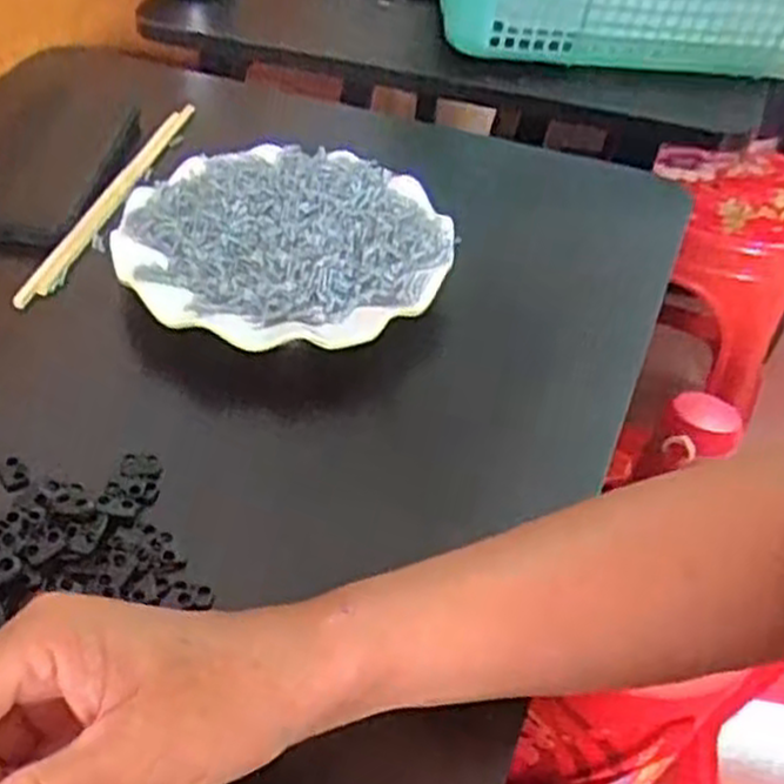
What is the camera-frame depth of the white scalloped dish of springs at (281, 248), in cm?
52.4
